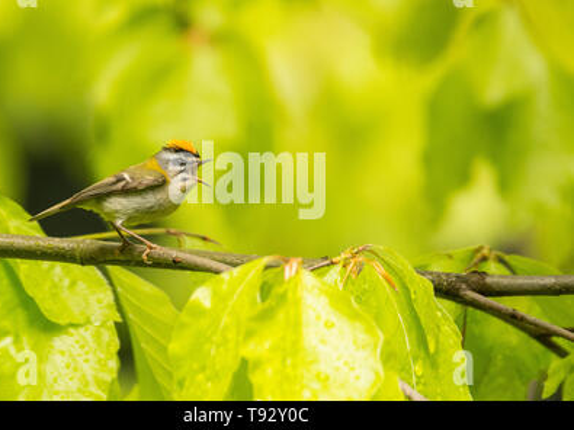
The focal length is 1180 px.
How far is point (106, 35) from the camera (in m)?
0.617
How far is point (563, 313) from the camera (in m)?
0.563
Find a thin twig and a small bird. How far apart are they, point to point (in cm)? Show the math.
Thin twig: at (147, 233), depth ≈ 54.1 cm
Small bird: at (140, 191), depth ≈ 57.0 cm
Offset in the image plane ≈ 2.0 cm
Depth offset = 57.0 − 54.1 = 2.9 cm
Straight-line distance = √(offset in the image plane² + depth offset²) = √(2.0² + 2.9²) = 3.5 cm
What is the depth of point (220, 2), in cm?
60.0
